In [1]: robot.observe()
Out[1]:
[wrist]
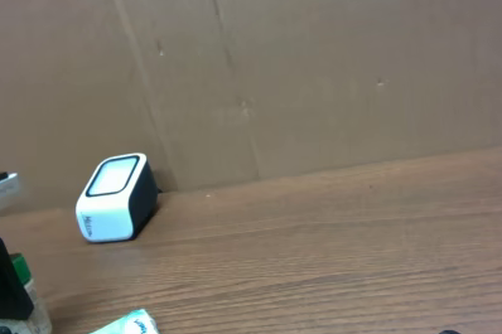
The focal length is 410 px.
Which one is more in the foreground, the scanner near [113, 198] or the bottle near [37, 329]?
The bottle.
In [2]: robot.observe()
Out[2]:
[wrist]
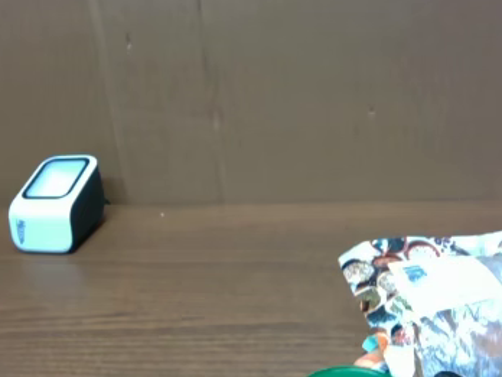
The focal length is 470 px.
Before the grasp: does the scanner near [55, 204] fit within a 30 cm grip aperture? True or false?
True.
